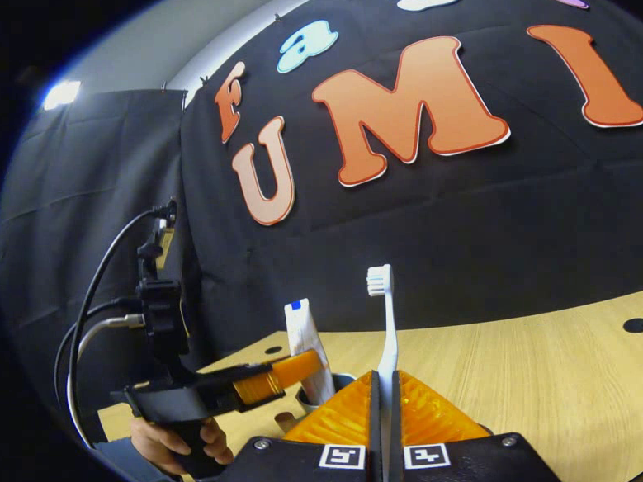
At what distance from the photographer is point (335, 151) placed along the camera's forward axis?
55.8cm

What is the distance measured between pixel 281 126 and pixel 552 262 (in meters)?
0.717

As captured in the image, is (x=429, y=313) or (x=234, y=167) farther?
(x=234, y=167)

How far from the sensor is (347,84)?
0.491 meters

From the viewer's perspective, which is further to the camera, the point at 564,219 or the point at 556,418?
the point at 564,219

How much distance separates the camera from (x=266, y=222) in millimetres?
767

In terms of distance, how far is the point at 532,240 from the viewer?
1.125ft

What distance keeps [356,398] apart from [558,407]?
25.2 cm

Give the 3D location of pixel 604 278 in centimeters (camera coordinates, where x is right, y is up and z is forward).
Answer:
(48.6, -6.4, 25.5)

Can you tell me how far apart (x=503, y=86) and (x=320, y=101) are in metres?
0.397

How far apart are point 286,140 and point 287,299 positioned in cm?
49.3

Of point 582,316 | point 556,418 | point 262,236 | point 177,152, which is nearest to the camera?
point 556,418

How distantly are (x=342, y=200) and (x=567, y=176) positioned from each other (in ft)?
1.487

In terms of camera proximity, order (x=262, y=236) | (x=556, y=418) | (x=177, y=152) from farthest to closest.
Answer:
1. (x=177, y=152)
2. (x=262, y=236)
3. (x=556, y=418)

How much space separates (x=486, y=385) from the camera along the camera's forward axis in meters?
0.241

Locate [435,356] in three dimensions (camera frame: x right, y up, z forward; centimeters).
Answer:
(18.3, -22.0, 37.4)

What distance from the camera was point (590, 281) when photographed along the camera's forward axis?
276mm

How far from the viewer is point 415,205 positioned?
473mm

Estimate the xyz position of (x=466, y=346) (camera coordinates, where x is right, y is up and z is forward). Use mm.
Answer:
(239, -204, 366)

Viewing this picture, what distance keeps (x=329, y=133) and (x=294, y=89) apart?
21.0 centimetres

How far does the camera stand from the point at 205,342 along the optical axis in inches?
34.11

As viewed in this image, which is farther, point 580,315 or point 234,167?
point 234,167

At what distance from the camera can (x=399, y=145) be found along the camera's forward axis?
1.508 feet
